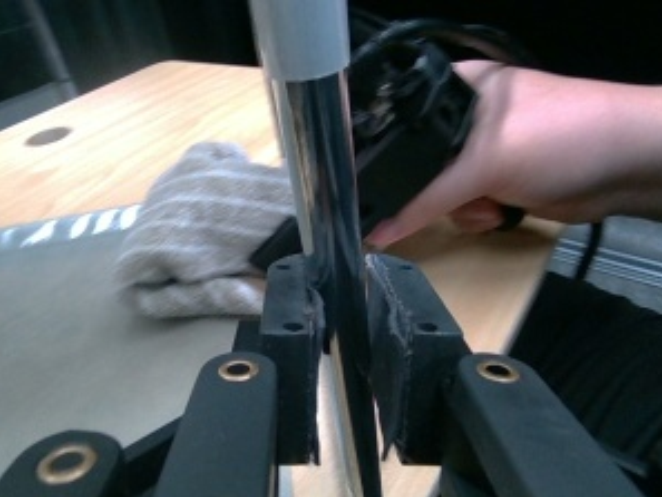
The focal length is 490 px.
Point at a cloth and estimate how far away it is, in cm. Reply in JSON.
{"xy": [217, 203], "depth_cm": 25.0}
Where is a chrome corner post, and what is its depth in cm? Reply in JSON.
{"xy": [299, 27], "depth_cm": 7.1}
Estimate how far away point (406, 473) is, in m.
0.19
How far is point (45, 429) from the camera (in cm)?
22.9
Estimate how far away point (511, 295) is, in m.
0.26
